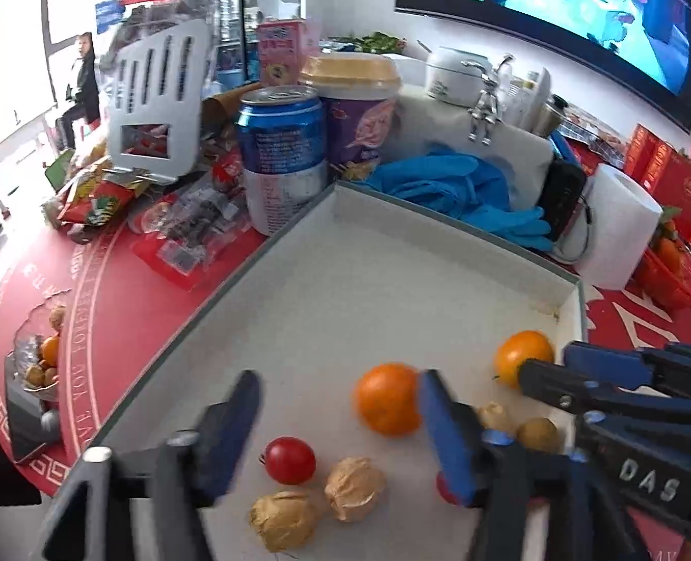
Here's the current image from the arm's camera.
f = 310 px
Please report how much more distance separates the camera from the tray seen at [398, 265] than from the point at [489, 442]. Approximately 15.7 centimetres
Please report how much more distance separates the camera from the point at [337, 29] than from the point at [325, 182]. Approximately 124.2 centimetres
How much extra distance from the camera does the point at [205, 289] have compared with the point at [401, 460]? Approximately 7.5 centimetres
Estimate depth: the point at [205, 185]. Approximately 24.5 centimetres
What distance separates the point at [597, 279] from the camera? Approximately 22.8 centimetres
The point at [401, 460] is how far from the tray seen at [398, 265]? Approximately 13.6 centimetres
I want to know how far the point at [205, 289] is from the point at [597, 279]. Approximately 34.1 centimetres
